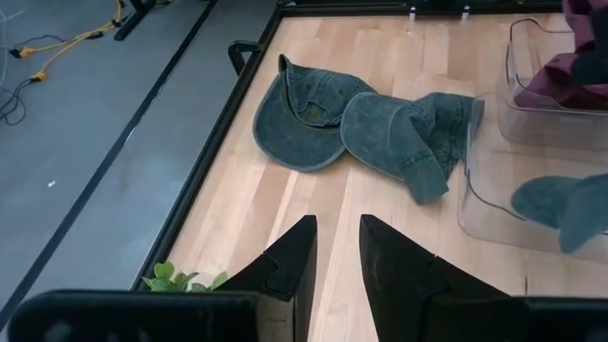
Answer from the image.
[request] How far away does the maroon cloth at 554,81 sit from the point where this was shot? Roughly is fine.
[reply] Approximately 388 millimeters.
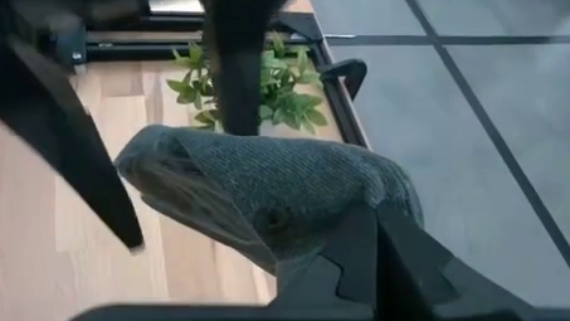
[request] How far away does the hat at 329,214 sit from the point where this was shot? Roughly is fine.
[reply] Approximately 113 millimeters.
